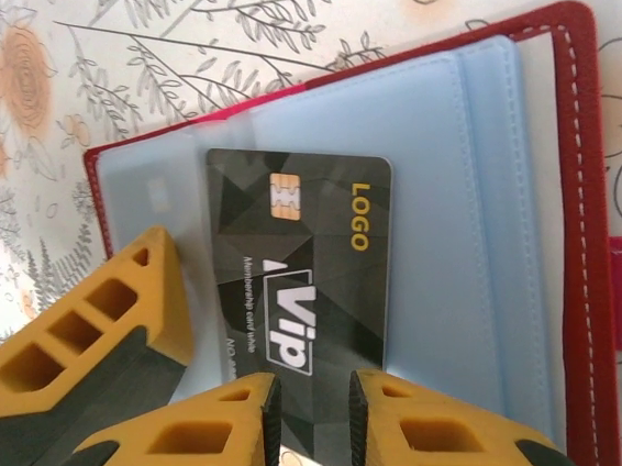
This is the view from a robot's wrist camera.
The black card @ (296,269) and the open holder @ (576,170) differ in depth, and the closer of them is the open holder.
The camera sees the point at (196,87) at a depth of 13.0 centimeters.
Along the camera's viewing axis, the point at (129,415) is 11.0 centimeters out.
